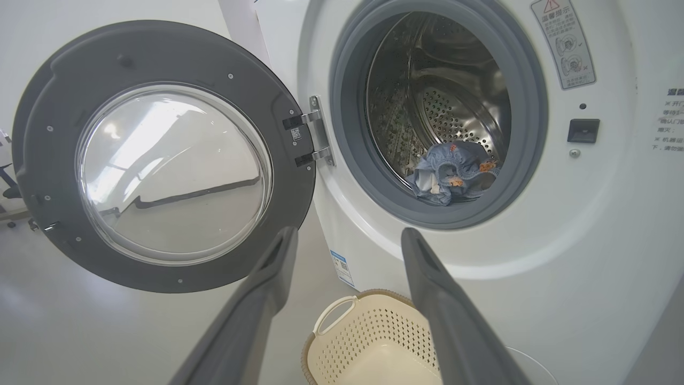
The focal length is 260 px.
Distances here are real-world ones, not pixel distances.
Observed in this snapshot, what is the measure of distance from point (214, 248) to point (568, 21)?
1.875 feet

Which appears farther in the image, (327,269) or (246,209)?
(327,269)

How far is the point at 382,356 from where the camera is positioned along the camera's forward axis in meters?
0.582

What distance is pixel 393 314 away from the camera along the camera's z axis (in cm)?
56.0

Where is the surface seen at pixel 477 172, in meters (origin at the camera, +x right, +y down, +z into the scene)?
(0.217, -0.064, 0.407)

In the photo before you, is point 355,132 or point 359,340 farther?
point 359,340

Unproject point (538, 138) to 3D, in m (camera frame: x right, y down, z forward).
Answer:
(0.205, -0.077, 0.263)

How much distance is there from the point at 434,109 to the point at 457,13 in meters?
0.486

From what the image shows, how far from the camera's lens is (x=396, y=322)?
56.1 cm

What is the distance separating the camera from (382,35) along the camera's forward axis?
1.235 feet

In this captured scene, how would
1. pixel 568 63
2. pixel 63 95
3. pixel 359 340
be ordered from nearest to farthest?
pixel 568 63
pixel 63 95
pixel 359 340

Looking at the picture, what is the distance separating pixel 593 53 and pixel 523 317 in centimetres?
32.0

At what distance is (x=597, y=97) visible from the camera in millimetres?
214

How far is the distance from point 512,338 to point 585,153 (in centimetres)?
28.9

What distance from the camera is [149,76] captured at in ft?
1.248

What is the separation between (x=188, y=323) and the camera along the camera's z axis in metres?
0.769

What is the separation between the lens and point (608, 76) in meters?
0.201

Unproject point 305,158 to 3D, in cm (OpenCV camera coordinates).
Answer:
(-6.9, -11.0, 52.5)

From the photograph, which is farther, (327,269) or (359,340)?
(327,269)

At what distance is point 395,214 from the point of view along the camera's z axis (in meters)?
0.485

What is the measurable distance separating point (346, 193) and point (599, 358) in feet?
1.520

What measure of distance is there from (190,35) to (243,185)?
242 millimetres

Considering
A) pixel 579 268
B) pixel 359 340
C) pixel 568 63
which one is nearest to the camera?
pixel 568 63
